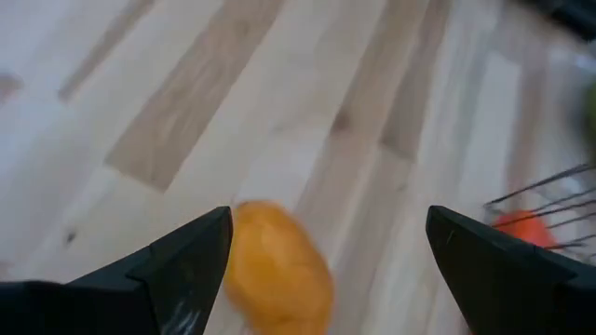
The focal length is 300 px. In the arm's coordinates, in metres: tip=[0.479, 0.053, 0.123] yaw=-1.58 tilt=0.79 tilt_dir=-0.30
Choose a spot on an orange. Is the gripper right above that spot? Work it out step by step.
Orange: pixel (277, 270)
Spot straight below the gripper: (288, 244)
Offset right in the picture ≈ -0.006 m
Offset up in the picture ≈ -0.013 m
Picture right, in the arm's axes = (cos(yaw), sin(yaw)) = (cos(-1.58), sin(-1.58)) = (-0.009, -1.000)
Picture up, in the arm's axes = (-sin(yaw), cos(yaw)) = (1.000, -0.009)
Move = offset right × picture right + offset up × picture up = -0.006 × (-0.009, -1.000) + (-0.013) × (1.000, -0.009) = (-0.013, 0.006) m
Goal = tip + move = (0.479, 0.053) + (-0.013, 0.006) = (0.466, 0.059) m
Distance to move = √((-0.013)² + 0.006²) = 0.014 m
Lined up (within 0.02 m)? 0.014 < 0.02, so yes
